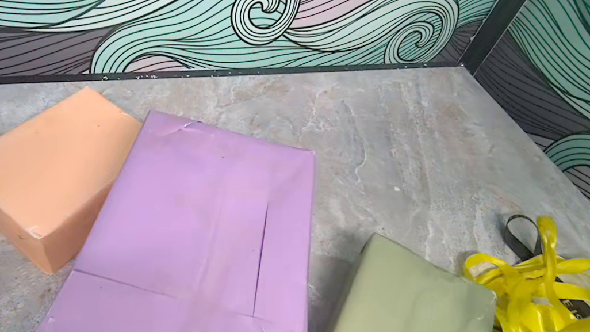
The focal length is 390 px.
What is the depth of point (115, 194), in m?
0.301
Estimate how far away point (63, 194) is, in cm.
37.2
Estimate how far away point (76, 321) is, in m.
0.239
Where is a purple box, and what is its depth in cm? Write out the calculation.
Location: (190, 251)
Edge pixels: (73, 264), (307, 325)
Size in pixels = √((307 - 73)² + (325 - 264)²) = 242 px
Physical size ≈ 16.3 cm
Distance = focal length · physical size / size in pixels = 390 · 16.3 / 242 = 26.3 cm
